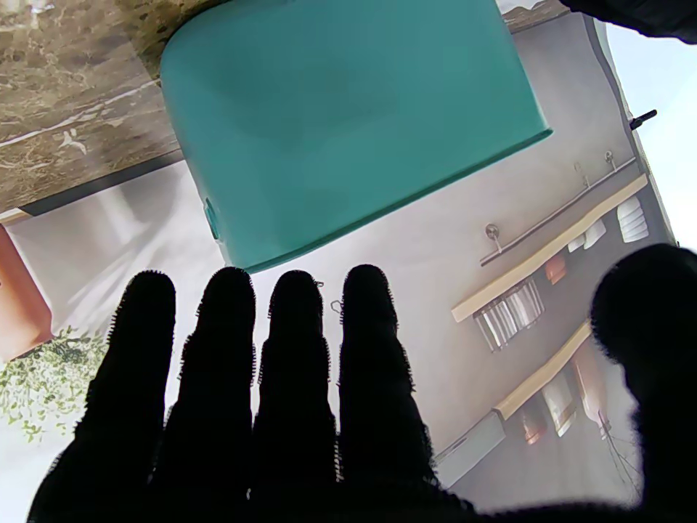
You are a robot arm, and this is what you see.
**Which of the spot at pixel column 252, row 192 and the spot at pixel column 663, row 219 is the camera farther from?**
The spot at pixel column 663, row 219.

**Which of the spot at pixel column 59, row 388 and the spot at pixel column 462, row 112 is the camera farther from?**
The spot at pixel column 59, row 388.

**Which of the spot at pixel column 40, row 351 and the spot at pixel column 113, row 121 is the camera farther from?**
The spot at pixel column 40, row 351.

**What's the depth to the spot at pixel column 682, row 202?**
113.8 centimetres.

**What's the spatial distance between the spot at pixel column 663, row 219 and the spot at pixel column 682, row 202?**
5.4 centimetres.

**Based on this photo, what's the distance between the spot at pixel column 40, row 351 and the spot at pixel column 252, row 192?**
43.4 centimetres.

